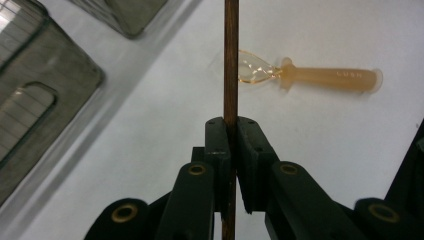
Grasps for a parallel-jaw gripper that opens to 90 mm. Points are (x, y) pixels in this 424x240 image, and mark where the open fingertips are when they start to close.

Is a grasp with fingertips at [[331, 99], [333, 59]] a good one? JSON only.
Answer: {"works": true}

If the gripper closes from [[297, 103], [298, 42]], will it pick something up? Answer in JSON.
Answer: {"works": false, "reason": "slips"}

